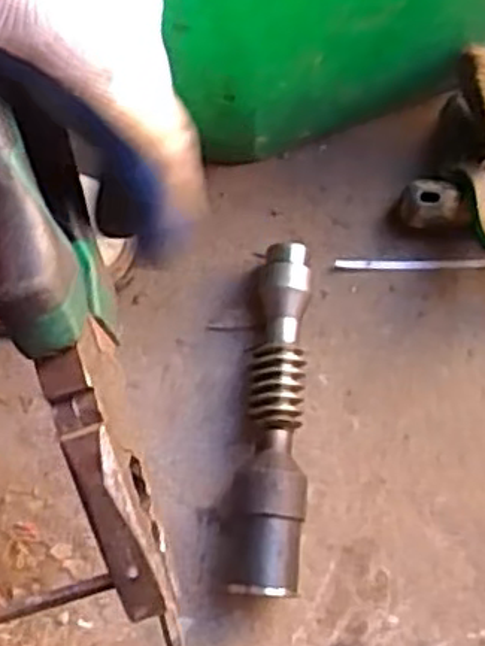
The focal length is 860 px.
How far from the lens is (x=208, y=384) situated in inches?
21.95

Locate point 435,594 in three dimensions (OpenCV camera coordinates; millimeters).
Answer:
(115, 160, 525)

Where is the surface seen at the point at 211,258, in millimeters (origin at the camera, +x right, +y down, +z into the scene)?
(-21, -44, 587)

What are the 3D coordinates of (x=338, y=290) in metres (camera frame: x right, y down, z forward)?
(0.064, -0.022, 0.574)

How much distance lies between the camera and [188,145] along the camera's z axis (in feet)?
0.770

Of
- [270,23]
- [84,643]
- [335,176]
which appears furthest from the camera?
[335,176]

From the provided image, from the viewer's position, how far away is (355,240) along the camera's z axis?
58.0cm

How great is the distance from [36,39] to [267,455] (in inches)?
13.99

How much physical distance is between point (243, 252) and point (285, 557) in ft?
0.653

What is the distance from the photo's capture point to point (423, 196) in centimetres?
55.5

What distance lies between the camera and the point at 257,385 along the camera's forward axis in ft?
1.737

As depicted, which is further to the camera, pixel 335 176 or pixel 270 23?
pixel 335 176

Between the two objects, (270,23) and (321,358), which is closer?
(270,23)

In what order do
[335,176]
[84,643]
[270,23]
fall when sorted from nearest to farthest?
1. [270,23]
2. [84,643]
3. [335,176]

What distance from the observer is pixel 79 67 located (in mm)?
198

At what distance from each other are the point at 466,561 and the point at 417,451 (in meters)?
0.070

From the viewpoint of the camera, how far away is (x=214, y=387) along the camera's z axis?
0.556 m

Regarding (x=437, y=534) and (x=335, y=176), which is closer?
(x=437, y=534)

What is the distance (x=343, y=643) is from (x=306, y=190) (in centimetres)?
28.6

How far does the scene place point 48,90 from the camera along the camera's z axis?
20.4 centimetres

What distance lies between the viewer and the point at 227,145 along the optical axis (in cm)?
56.0

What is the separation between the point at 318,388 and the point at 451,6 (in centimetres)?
25.3

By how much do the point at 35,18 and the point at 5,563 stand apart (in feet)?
1.359
